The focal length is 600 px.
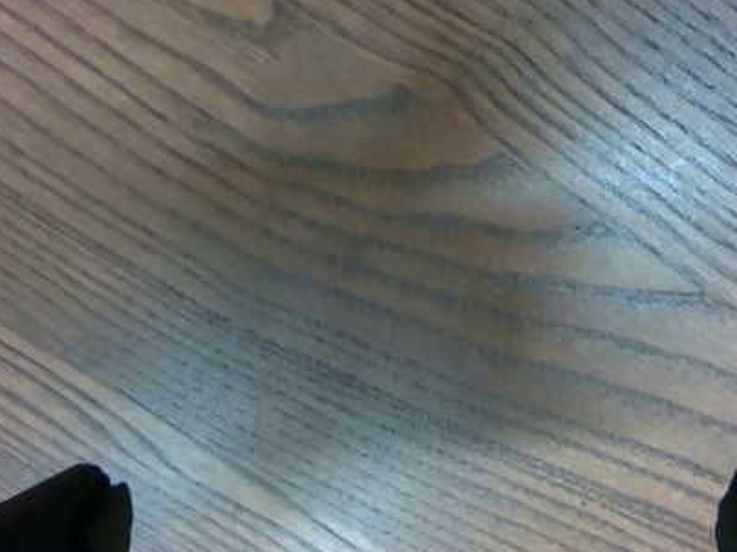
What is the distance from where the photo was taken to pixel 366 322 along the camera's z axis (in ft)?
0.55

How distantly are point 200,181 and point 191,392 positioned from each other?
0.206 ft

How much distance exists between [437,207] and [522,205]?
0.02m

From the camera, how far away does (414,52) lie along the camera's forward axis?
147 millimetres

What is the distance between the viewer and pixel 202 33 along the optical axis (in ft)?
0.50

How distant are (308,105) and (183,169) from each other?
1.50 inches

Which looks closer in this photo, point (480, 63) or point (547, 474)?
point (480, 63)

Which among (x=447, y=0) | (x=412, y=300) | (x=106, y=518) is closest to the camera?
(x=106, y=518)

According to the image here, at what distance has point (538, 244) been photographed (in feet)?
0.51

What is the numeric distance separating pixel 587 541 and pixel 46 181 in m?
0.19

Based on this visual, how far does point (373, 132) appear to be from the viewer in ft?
0.50

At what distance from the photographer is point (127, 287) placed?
173mm

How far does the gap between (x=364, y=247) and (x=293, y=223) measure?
0.02m

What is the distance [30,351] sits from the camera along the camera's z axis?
0.18m

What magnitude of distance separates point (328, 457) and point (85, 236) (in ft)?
0.31

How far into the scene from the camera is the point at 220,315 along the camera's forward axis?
0.17 m

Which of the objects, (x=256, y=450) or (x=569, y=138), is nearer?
(x=569, y=138)

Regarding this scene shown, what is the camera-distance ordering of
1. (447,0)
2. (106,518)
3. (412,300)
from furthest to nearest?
1. (412,300)
2. (447,0)
3. (106,518)

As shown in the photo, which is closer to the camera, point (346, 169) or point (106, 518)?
point (106, 518)

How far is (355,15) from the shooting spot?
0.481 feet

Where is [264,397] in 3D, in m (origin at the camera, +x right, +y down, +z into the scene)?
(-0.031, 0.036, 0.177)

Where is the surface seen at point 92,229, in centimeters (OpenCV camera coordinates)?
(-7.7, -1.3, 17.0)

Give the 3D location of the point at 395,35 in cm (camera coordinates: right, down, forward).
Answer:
(0.7, -5.9, 14.7)
